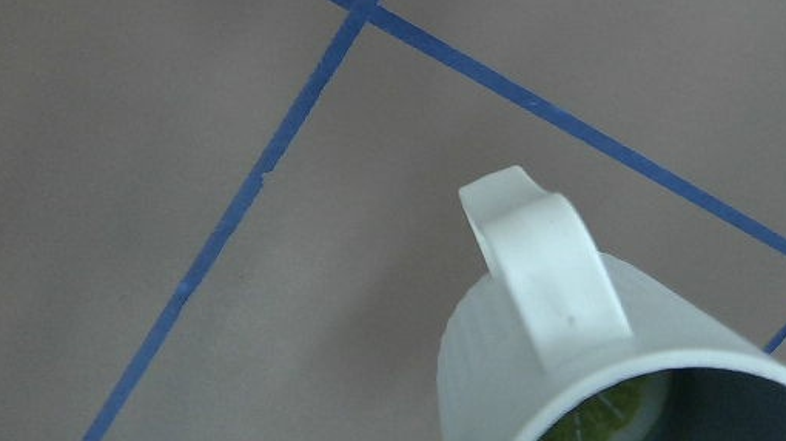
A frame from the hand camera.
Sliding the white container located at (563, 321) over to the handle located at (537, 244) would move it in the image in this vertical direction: up.
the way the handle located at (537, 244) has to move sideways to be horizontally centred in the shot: left.
